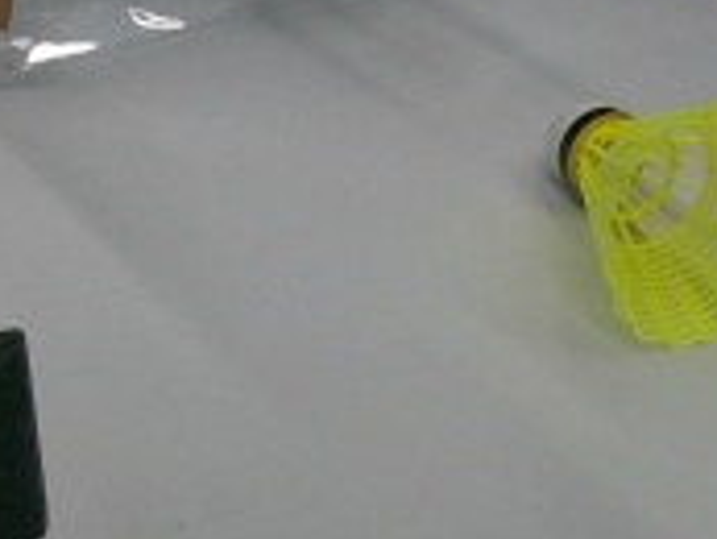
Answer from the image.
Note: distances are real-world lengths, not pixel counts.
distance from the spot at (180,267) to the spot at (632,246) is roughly 0.119 m
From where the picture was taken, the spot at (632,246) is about 0.240 m away.
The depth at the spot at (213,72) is 0.308 m.
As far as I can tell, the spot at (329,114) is 0.294 m from the camera.
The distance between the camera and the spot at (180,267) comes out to 0.234 m.
